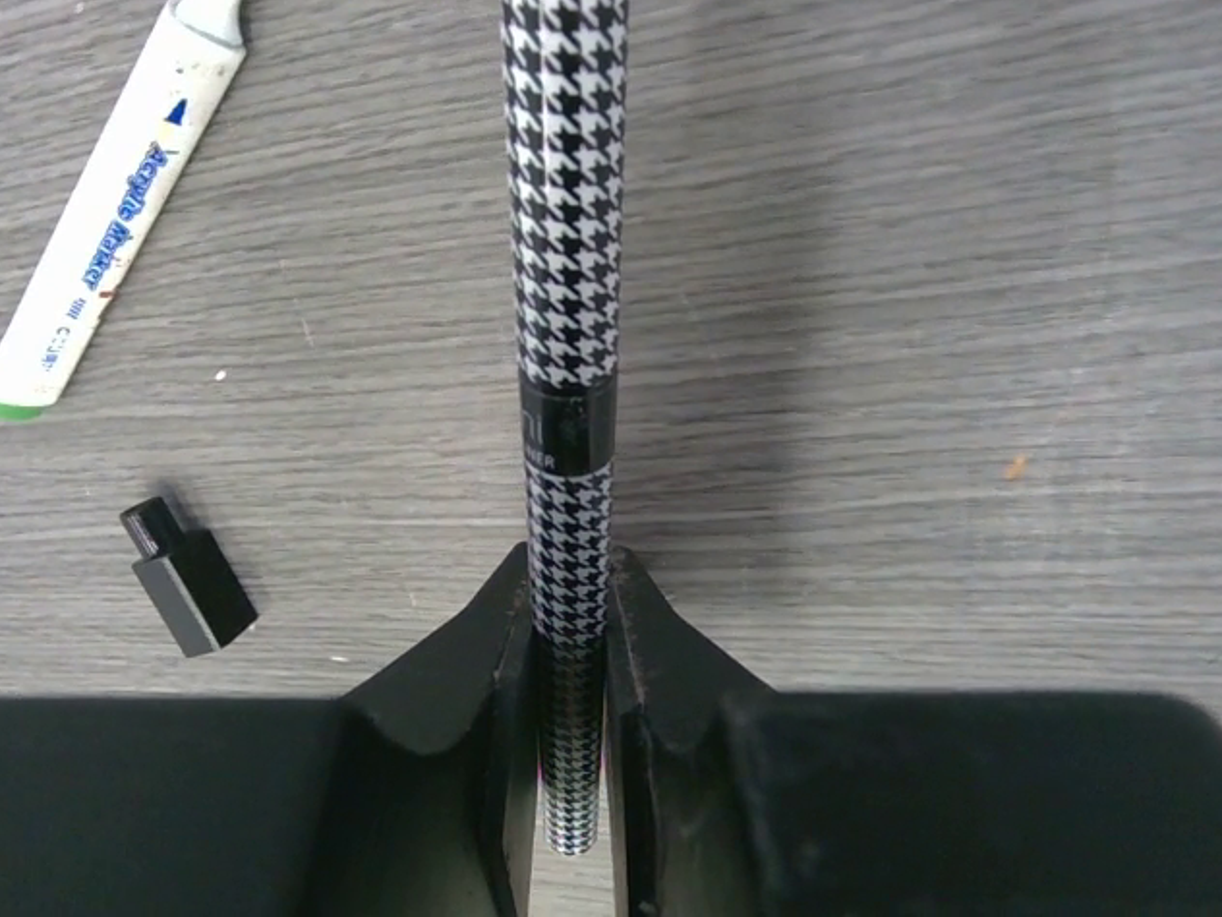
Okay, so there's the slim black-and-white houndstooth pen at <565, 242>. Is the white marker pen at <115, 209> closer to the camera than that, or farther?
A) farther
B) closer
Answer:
A
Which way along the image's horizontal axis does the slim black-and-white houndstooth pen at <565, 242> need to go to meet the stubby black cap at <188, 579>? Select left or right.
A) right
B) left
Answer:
B
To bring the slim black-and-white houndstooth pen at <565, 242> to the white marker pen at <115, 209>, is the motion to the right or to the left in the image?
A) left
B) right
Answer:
A
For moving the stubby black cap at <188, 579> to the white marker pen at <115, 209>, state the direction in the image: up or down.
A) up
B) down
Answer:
A
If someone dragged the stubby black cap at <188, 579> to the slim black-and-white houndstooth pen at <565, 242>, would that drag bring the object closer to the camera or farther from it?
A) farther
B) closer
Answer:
B
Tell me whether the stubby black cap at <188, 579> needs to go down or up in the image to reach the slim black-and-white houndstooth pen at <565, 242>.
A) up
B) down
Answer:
A
